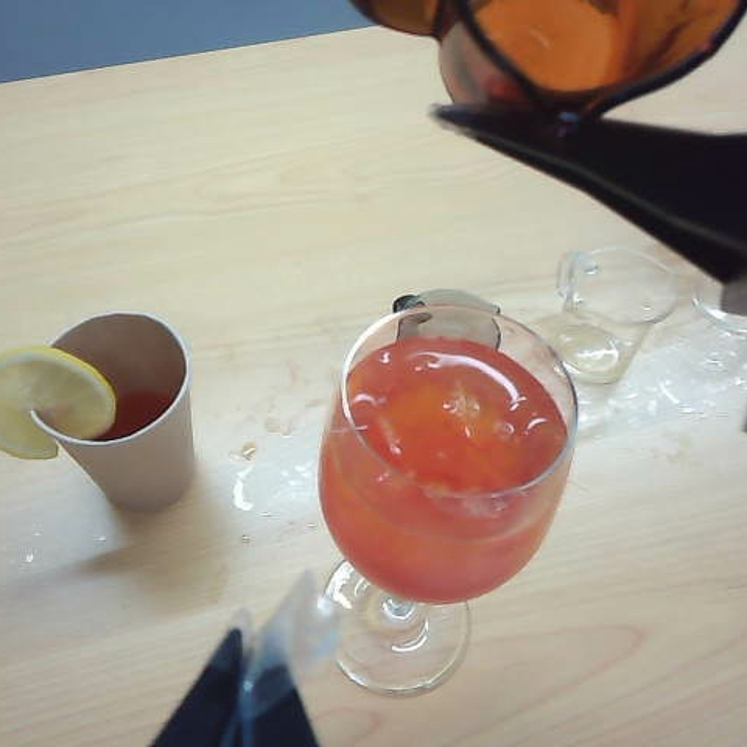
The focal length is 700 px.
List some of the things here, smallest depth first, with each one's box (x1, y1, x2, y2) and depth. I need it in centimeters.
- wine glass: [319, 305, 577, 694]; 20.7 cm
- paper cup: [34, 313, 195, 510]; 34.2 cm

